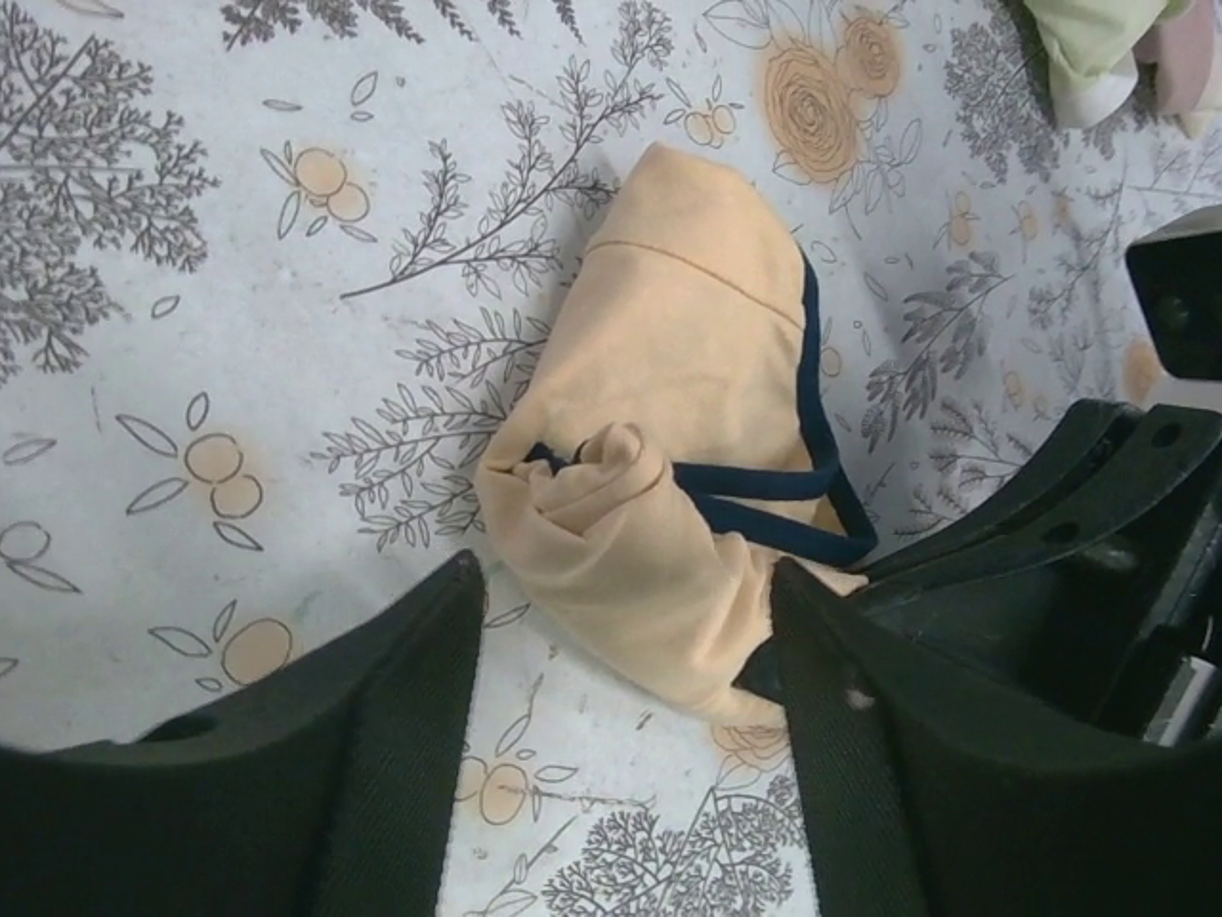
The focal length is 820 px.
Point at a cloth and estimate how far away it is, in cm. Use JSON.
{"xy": [663, 383], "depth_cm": 18.9}
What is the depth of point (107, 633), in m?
0.138
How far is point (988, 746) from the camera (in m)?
0.068
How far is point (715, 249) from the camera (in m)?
0.186
